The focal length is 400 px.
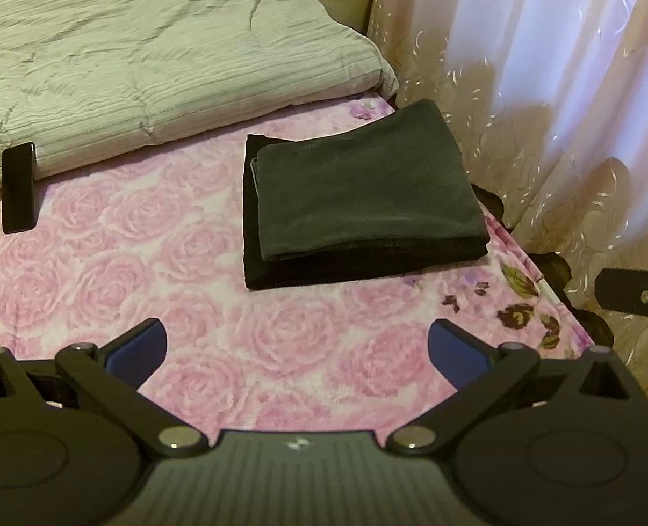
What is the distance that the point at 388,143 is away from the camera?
601 millimetres

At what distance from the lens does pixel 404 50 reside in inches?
56.94

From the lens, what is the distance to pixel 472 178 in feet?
4.407

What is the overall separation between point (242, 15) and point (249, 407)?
0.898m

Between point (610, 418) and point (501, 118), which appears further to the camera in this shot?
point (501, 118)

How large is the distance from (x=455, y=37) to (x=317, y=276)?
1.115m

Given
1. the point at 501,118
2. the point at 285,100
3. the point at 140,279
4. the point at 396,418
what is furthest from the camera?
the point at 501,118

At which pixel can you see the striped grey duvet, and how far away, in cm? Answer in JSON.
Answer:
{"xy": [91, 61], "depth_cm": 77.1}

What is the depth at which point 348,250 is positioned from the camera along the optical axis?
21.42 inches

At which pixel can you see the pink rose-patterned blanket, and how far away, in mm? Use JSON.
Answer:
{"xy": [102, 292], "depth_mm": 541}

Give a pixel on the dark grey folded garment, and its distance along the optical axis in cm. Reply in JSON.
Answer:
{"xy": [365, 190], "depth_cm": 56.7}

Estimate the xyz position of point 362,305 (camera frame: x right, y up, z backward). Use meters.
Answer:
(0.053, -0.059, -0.552)

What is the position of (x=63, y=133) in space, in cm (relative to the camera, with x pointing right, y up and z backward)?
(-48.1, 23.3, -60.1)

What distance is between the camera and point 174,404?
0.461 meters

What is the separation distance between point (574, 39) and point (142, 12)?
3.939ft

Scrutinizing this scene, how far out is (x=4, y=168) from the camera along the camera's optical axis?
0.560 metres

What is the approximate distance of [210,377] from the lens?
1.600ft

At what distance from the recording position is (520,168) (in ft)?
3.664

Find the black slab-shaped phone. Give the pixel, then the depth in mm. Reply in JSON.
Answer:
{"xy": [19, 187], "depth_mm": 570}

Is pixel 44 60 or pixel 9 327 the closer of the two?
pixel 9 327

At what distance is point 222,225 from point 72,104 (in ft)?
1.371
